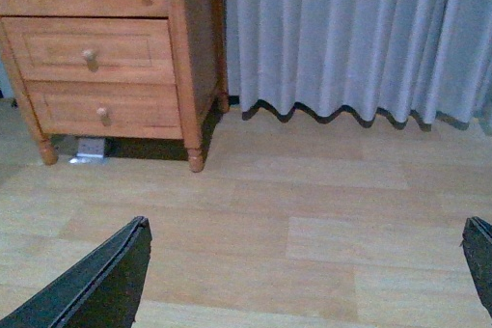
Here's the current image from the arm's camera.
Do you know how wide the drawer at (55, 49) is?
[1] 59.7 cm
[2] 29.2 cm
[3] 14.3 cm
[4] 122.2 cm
[3] 14.3 cm
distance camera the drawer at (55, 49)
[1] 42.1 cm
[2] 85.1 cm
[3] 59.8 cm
[2] 85.1 cm
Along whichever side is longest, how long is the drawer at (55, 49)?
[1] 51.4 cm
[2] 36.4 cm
[2] 36.4 cm
